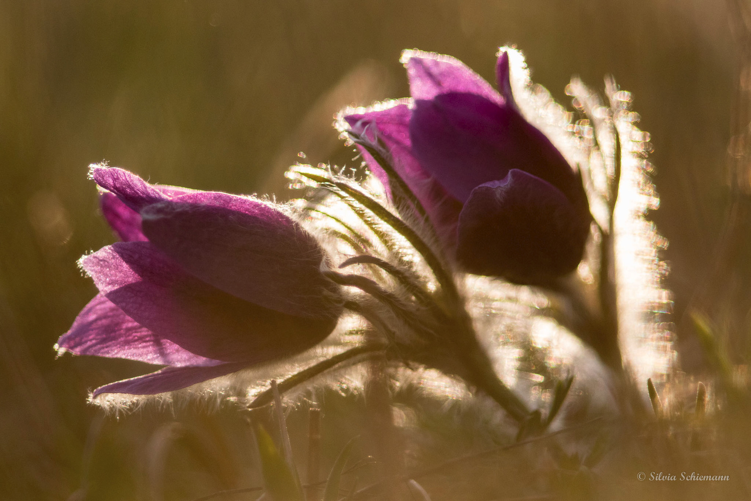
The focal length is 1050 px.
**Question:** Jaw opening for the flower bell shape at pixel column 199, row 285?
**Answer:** The true width of the flower bell shape at pixel column 199, row 285 is 3.9 centimetres.

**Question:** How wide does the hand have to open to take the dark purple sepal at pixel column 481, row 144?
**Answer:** The dark purple sepal at pixel column 481, row 144 is roughly 1.6 centimetres across.

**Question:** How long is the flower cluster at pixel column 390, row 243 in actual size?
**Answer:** In real life, the flower cluster at pixel column 390, row 243 is about 9.1 centimetres long.

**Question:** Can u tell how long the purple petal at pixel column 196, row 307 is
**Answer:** At its longest, the purple petal at pixel column 196, row 307 measures roughly 3.7 centimetres.

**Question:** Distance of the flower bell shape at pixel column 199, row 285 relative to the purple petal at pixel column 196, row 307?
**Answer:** The 3D distance between the purple petal at pixel column 196, row 307 and the flower bell shape at pixel column 199, row 285 comes to 0.4 centimetres.

